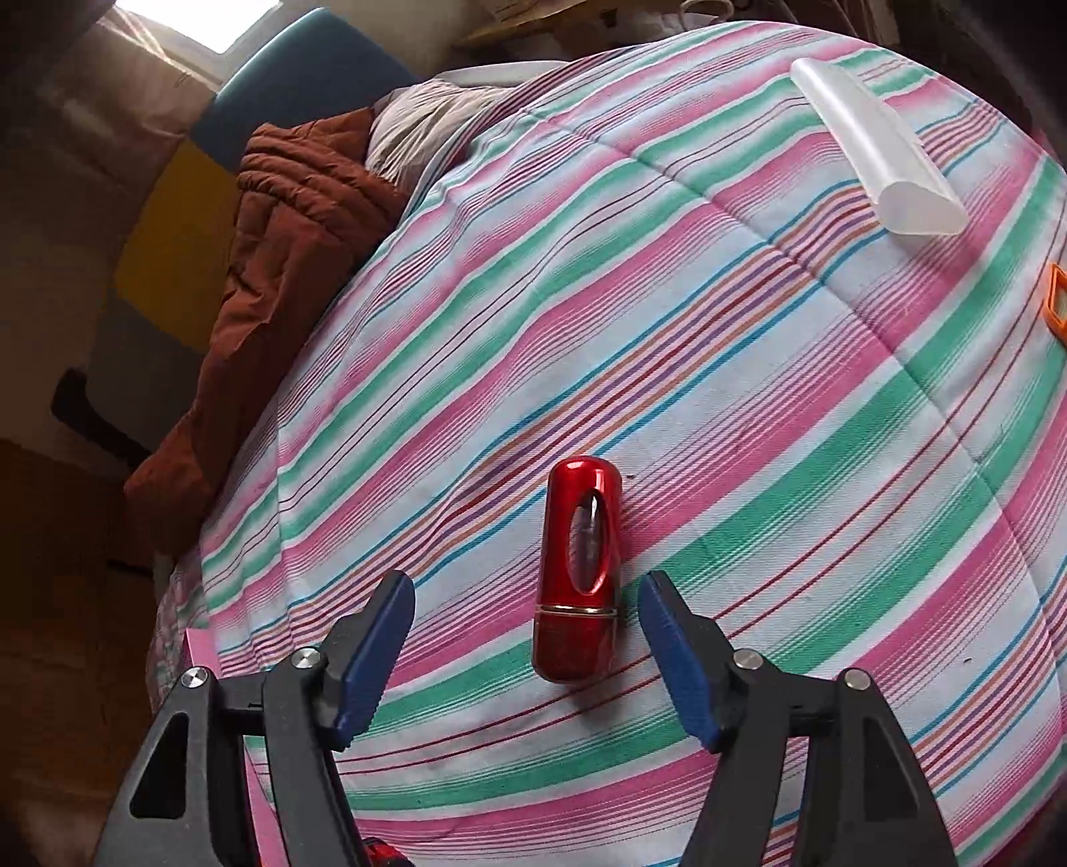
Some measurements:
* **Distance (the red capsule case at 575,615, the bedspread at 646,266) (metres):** 0.15
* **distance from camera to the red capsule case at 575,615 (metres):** 0.11
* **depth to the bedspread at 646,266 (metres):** 0.16
